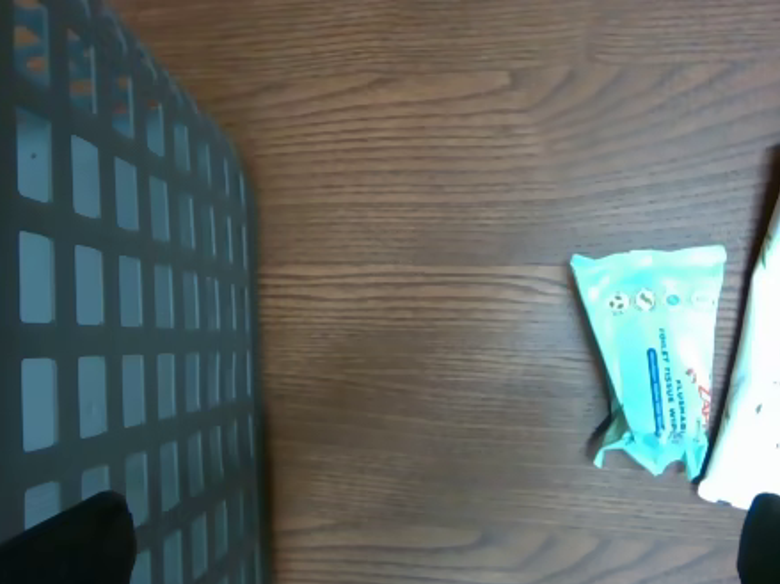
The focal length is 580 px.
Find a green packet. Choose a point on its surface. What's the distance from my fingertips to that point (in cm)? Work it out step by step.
Where the fingertips would meet: pixel (421, 525), depth ≈ 9.5 cm
Green packet: pixel (647, 290), depth ≈ 31.5 cm
Ahead = object depth - fingertip depth = 31.5 - 9.5 = 22.0 cm
Right of the fingertips ≈ 12.1 cm
Down from the fingertips ≈ -5.1 cm
Distance = √(ahead² + right² + down²) = √(22.0² + 12.1² + (-5.1)²) = 25.6 cm
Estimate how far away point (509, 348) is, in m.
0.35
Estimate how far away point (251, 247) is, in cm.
36.4
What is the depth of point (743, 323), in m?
0.33
